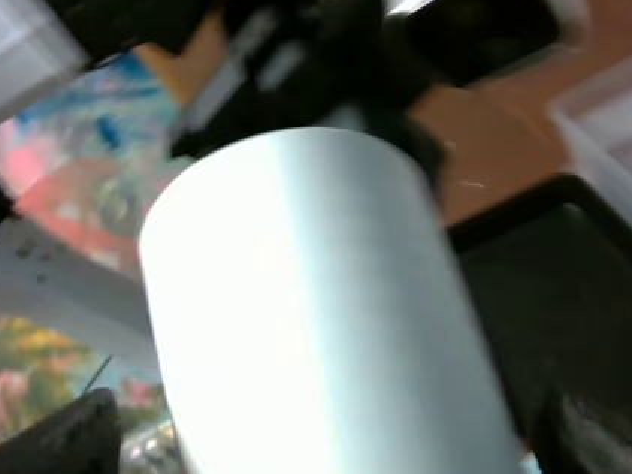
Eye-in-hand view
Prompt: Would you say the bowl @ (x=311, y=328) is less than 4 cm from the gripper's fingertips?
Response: yes

